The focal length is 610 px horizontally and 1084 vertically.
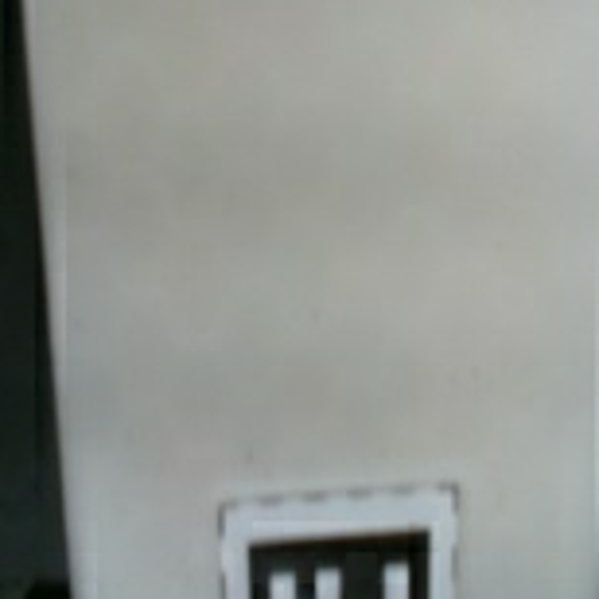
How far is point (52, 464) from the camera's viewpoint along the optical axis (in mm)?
243

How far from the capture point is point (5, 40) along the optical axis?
0.215 m

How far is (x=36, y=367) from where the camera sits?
23.5 cm

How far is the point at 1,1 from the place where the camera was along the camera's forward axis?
0.699 feet

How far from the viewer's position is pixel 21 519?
0.804 ft

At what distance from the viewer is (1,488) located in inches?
9.55

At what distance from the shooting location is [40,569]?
24.9cm
